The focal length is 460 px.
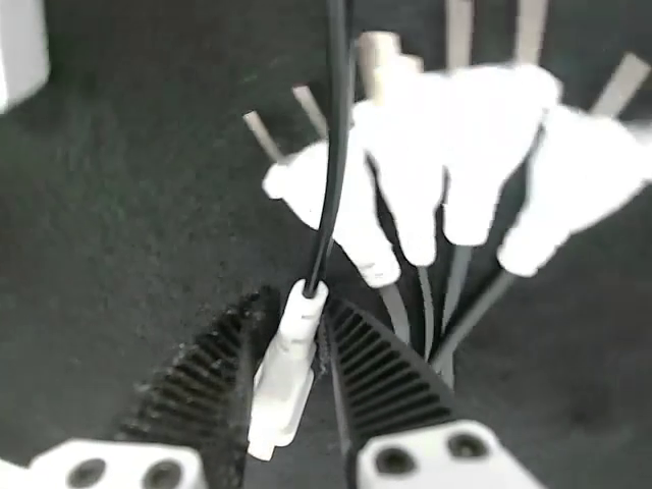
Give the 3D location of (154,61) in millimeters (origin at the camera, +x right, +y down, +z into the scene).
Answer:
(-40, -40, 101)

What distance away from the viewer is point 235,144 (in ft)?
0.359

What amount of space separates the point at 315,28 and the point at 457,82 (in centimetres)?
3.1

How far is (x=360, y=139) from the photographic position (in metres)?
0.101

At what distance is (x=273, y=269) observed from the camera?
129mm

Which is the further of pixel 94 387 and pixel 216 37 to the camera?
pixel 94 387

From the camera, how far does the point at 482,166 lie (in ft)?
0.325

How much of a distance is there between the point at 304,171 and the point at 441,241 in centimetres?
4.0

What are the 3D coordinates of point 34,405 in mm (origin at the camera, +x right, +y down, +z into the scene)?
(-119, 63, 181)

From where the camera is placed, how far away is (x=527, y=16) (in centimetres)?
8.8

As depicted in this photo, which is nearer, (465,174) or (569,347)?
(465,174)

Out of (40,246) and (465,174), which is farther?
(40,246)

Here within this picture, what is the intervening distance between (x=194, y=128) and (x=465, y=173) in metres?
0.063

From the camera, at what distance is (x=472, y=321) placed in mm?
131

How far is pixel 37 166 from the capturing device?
11.9 cm

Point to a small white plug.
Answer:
(280, 392)

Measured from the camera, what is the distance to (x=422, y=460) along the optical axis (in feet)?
0.240

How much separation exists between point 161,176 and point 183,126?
0.016m
